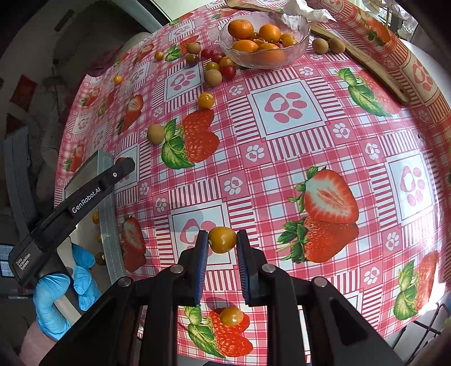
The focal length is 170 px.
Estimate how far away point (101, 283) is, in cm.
24.4
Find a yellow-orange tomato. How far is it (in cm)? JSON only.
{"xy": [222, 239], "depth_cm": 11.5}
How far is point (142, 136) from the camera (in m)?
0.25
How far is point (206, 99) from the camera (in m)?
0.19
